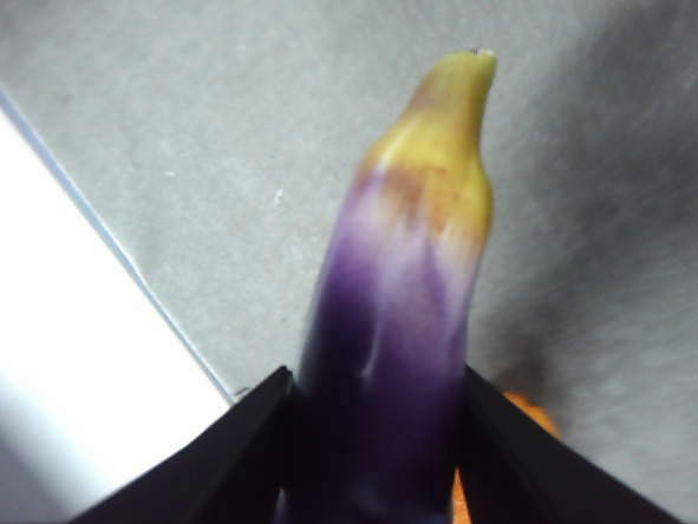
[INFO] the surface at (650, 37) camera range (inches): 7
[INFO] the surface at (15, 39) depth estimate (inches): 9
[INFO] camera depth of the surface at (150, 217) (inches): 10
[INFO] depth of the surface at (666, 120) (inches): 8
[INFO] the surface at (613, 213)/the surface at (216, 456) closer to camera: surface at (216, 456)
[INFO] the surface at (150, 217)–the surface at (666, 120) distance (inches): 9
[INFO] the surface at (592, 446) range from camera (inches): 10
